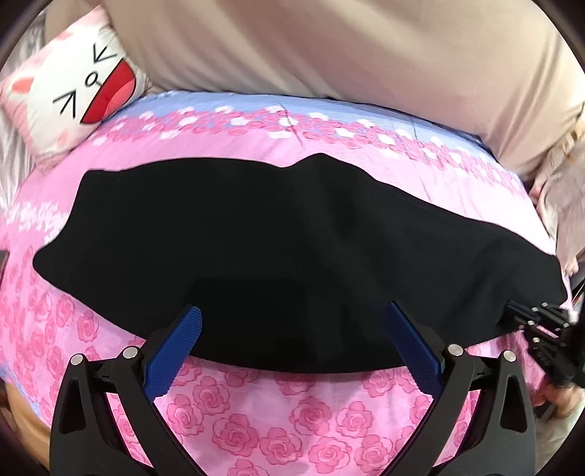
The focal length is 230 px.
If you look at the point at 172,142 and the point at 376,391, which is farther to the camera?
the point at 172,142

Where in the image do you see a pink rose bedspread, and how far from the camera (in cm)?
(256, 410), 12.4 cm

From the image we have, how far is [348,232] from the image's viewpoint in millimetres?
214

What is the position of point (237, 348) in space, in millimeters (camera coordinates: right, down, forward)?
(-39, 78, 145)

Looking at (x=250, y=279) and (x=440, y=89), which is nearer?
(x=250, y=279)

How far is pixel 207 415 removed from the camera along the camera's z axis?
0.378 ft

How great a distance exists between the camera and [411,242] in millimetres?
218

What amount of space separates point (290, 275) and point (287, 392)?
0.308ft

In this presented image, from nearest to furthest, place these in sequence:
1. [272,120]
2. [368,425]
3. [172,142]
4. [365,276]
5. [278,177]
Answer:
[368,425] → [365,276] → [278,177] → [172,142] → [272,120]

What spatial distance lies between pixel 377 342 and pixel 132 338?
20.1 cm

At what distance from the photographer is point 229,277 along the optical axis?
17.6cm

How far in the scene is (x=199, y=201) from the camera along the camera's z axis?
0.700 ft

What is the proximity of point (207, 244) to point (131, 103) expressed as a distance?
0.564 m

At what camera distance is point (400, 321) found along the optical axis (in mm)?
90

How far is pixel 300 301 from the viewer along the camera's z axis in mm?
172

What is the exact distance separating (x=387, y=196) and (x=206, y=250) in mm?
210

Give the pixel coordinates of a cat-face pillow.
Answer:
(77, 88)

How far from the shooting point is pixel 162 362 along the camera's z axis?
0.066 meters

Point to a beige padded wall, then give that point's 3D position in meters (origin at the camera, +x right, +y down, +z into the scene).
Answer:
(347,55), at (0.106, -0.343, 0.308)

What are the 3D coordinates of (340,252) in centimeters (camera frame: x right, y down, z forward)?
(4.5, 1.2, 20.2)
